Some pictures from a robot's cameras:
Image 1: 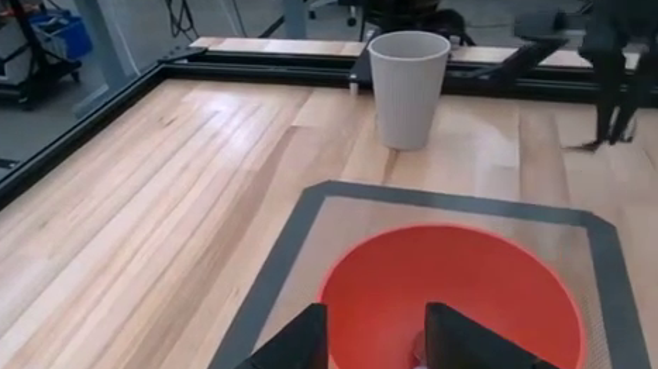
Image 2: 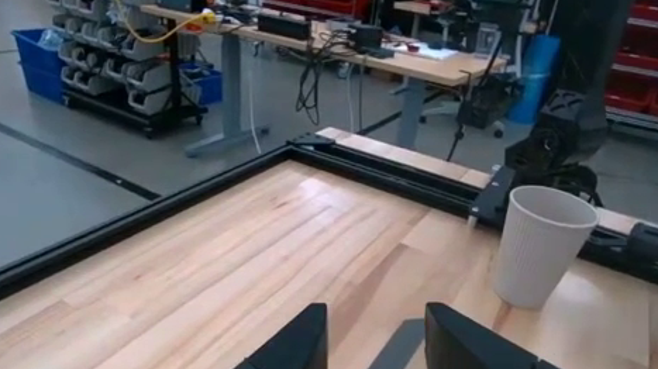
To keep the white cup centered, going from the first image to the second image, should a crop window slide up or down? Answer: Down.
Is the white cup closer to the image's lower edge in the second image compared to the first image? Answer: Yes.
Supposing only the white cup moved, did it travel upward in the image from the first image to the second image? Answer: No.
